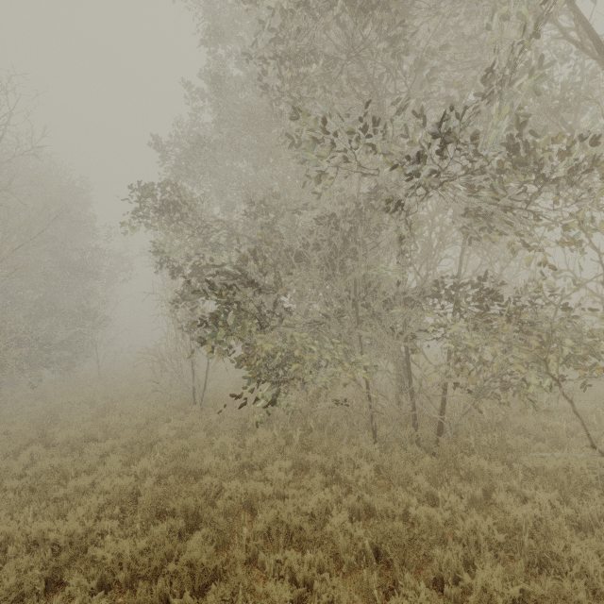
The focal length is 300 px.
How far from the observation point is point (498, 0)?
5410mm

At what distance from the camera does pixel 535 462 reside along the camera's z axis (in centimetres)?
558

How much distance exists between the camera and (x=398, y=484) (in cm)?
587

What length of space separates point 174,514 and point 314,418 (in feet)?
13.7

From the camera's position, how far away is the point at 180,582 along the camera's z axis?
155 inches

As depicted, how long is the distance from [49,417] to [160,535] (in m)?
11.7

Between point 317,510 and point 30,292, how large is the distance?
20170mm

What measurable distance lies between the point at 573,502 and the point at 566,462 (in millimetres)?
702

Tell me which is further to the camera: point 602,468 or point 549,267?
point 602,468

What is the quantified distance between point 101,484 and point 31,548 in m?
1.27

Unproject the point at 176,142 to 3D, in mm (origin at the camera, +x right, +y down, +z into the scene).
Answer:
(-5205, -6619, 12570)

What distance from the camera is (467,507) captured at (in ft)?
16.3

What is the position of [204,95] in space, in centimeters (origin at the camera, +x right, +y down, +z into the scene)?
(-362, -765, 1120)

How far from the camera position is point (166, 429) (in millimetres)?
8984

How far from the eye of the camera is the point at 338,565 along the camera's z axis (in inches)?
172

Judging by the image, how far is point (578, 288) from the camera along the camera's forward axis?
10.2 ft

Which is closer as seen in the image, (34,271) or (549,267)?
(549,267)

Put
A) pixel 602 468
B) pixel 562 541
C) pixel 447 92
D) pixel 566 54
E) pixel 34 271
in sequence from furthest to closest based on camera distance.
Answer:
1. pixel 34 271
2. pixel 447 92
3. pixel 566 54
4. pixel 602 468
5. pixel 562 541

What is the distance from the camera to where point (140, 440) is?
8609 millimetres

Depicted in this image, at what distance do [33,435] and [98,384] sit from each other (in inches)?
367

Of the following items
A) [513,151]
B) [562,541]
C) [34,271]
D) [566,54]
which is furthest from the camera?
[34,271]

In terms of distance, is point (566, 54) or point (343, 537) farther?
point (566, 54)

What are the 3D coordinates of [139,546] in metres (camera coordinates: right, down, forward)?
(-2.35, 3.54, 4.37)
